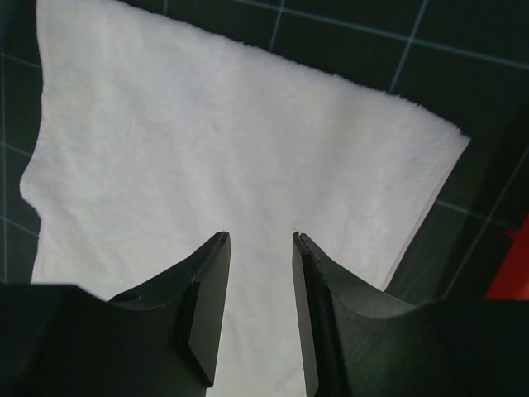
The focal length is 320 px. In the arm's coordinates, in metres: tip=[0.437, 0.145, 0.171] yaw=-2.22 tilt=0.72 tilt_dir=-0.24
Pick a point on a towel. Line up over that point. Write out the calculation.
Towel: pixel (183, 134)
Going straight down, the gripper lands at: (318, 183)
Offset right in the image ≈ -0.134 m
Offset up in the image ≈ 0.041 m
Image right, in the arm's axes = (cos(yaw), sin(yaw)) = (cos(-2.22), sin(-2.22)) = (-0.605, -0.797)
Image up, in the arm's axes = (-sin(yaw), cos(yaw)) = (0.797, -0.605)
Move = offset right * image right + offset up * image up = -0.134 * (-0.605, -0.797) + 0.041 * (0.797, -0.605) = (0.114, 0.082) m
New position = tip + move = (0.437, 0.145) + (0.114, 0.082) = (0.551, 0.227) m
Distance to move = sqrt(0.114^2 + 0.082^2) = 0.140 m
Lined up before the move (within 0.02 m)? 0.140 >= 0.02, so no
